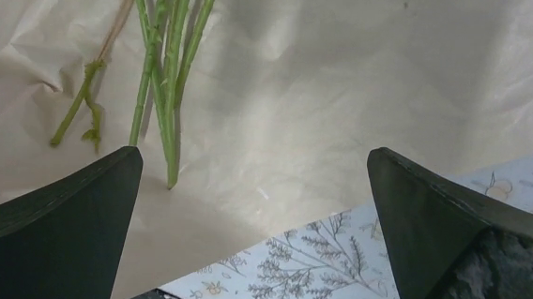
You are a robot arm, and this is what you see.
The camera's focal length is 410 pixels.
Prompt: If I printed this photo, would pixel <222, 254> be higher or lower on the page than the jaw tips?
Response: Lower

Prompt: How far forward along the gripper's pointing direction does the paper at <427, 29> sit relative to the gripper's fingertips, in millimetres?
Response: 82 mm

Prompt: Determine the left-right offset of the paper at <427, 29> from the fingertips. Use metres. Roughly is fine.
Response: Right: 0.09 m

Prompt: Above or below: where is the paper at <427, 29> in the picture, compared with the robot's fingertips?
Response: Above

